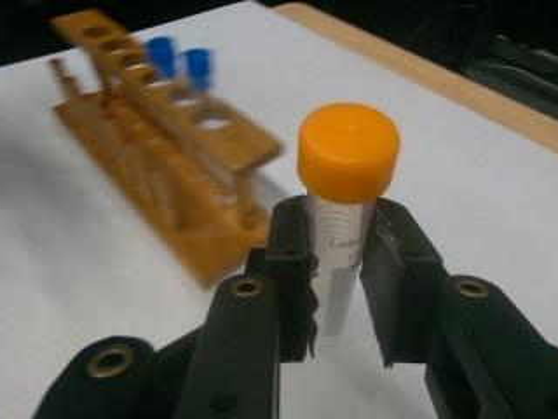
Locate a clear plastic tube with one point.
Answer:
(340, 262)

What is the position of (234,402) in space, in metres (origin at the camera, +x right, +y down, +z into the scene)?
(-0.006, 0.024, 0.048)

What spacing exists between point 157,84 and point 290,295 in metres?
0.232

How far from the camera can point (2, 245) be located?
26.9cm

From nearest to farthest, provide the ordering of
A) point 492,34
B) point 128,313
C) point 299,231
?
1. point 299,231
2. point 128,313
3. point 492,34

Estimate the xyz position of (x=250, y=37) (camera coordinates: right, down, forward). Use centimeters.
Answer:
(-3.7, -22.3, 49.3)

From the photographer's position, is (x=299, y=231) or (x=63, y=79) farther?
(x=63, y=79)

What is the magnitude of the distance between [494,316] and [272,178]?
263mm

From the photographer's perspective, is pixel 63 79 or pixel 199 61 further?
pixel 63 79

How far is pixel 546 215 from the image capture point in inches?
11.48

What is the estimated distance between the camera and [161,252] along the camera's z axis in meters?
0.266

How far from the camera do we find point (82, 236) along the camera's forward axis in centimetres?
27.5

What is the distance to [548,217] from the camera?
291 millimetres

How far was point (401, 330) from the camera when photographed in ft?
0.249

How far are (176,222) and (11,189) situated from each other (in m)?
0.152

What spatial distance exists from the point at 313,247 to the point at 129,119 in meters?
0.301

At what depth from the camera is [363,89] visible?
16.23 inches

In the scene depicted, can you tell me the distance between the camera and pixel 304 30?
51.1cm
